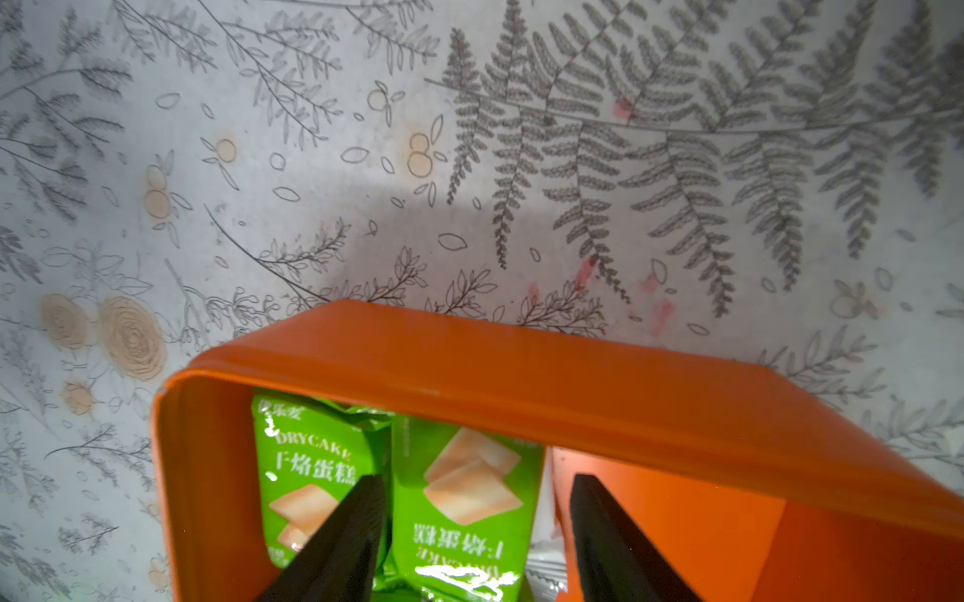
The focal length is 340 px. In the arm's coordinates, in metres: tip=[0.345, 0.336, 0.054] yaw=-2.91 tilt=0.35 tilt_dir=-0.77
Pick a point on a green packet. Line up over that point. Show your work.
Green packet: pixel (469, 548)
Where the gripper would land: (481, 485)
Offset right in the image ≈ -0.004 m
Offset up in the image ≈ -0.023 m
Image right, in the arm's axes = (cos(yaw), sin(yaw)) = (cos(-2.91), sin(-2.91)) = (-0.973, -0.230)
Image up, in the arm's axes = (-sin(yaw), cos(yaw)) = (0.230, -0.973)
Move = offset right × image right + offset up × image up = -0.004 × (-0.973, -0.230) + (-0.023) × (0.230, -0.973) = (-0.001, 0.023) m
New position = tip + move = (0.345, 0.336) + (-0.001, 0.023) = (0.344, 0.359) m
Distance to move = √((-0.001)² + 0.023²) = 0.023 m
Already lined up (within 0.02 m)? 0.023 ≥ 0.02, so no
